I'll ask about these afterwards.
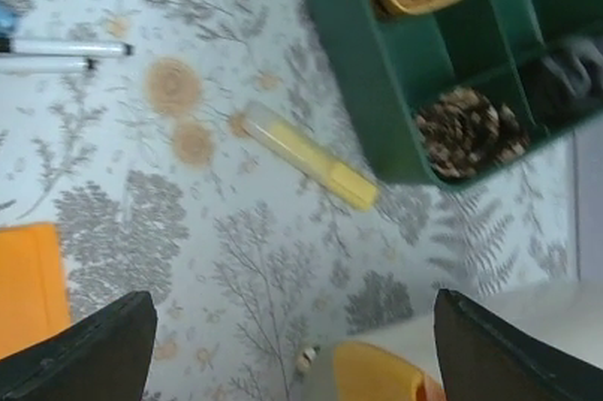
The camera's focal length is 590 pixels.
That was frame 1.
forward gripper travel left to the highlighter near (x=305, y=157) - 23 centimeters
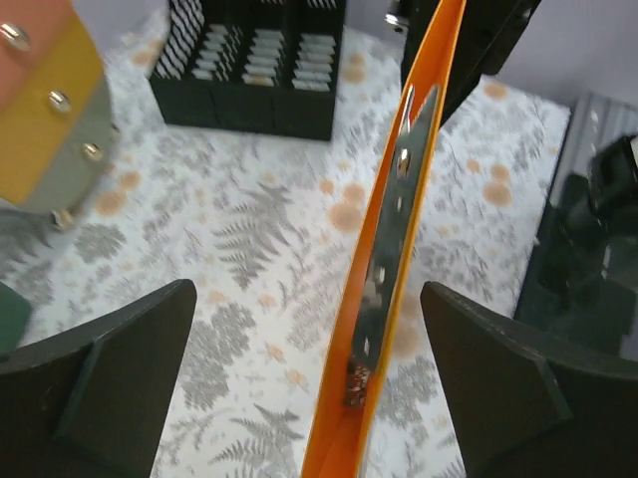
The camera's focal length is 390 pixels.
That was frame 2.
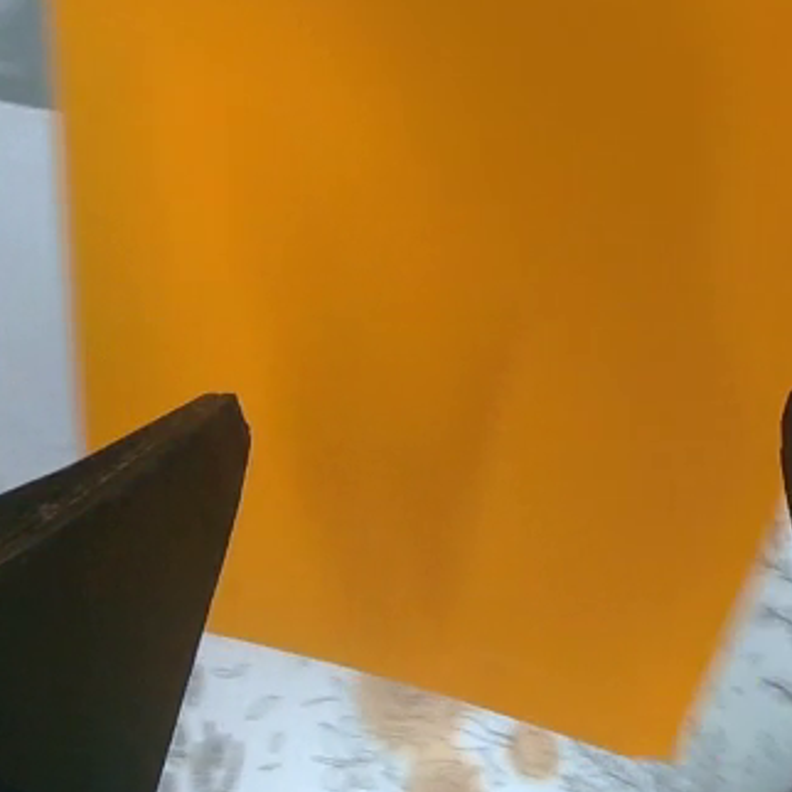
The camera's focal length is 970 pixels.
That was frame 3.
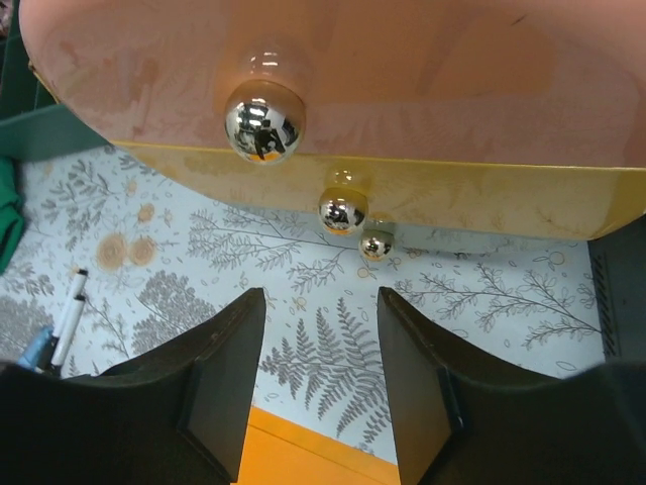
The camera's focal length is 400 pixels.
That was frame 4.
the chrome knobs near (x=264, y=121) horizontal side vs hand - left
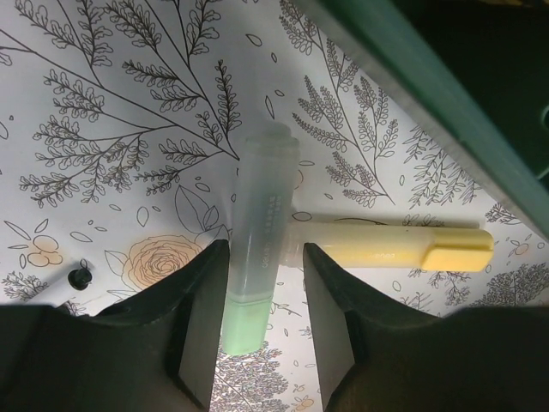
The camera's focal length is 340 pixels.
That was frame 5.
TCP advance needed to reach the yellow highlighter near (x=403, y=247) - 1 centimeter
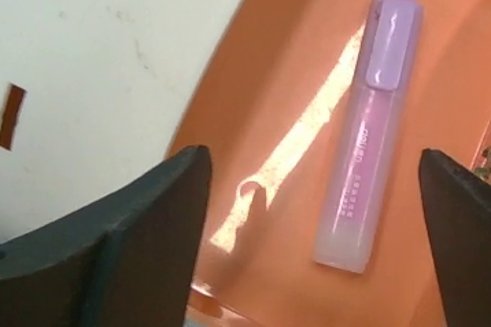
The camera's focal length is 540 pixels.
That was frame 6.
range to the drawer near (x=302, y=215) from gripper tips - 8 centimeters
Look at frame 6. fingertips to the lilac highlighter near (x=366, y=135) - 7 centimeters
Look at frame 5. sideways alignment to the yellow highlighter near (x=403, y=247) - 7 centimeters to the right
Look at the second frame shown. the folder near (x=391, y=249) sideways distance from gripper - 3 centimeters to the right
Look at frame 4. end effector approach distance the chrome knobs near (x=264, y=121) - 1 centimeter
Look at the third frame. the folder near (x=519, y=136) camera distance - 20 centimeters
